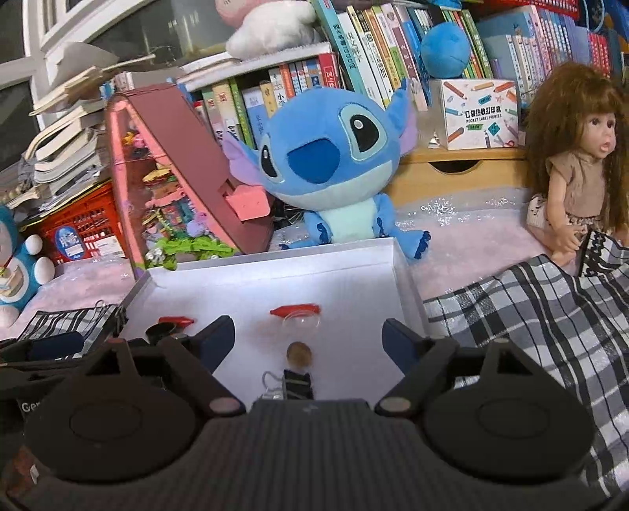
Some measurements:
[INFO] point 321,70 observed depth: 12.4 in
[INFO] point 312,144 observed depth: 9.4 in
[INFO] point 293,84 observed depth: 13.7 in
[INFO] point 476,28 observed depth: 11.3 in
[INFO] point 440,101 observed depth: 12.6 in
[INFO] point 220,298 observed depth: 11.8 in
